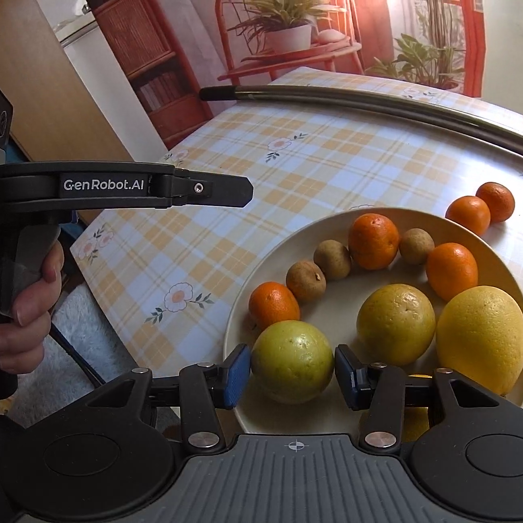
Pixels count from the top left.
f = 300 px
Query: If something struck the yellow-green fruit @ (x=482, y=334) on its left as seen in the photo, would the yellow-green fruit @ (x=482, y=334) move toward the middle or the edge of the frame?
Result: The edge
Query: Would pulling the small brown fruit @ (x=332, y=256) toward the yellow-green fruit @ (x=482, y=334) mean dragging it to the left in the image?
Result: No
